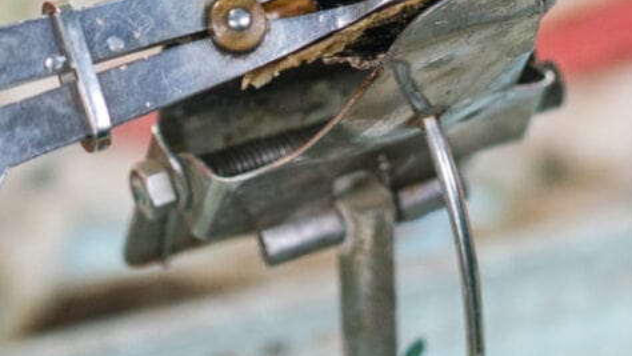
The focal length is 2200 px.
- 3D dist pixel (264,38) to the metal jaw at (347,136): 2.5 cm.
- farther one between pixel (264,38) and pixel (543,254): Pixel (543,254).
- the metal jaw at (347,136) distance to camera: 38.6 cm.
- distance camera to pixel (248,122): 39.9 cm.
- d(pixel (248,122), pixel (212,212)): 1.8 cm.
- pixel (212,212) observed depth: 39.3 cm.
